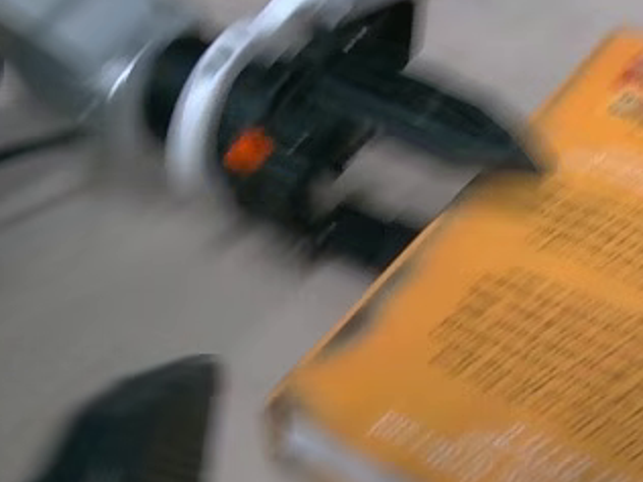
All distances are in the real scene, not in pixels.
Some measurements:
The segment joining point (479, 440) and point (399, 476) has a length of 0.9 inches.
A straight line from point (271, 293) to point (206, 253) would be 1.5 inches long.
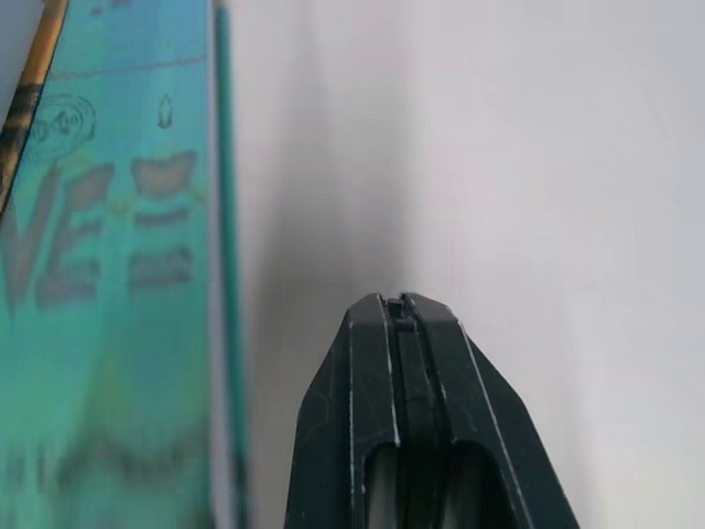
The segment joining point (398, 115) and point (457, 322) has a length of 5.1 inches.
A straight line from point (346, 388) to point (412, 258) would be 3.6 inches long.
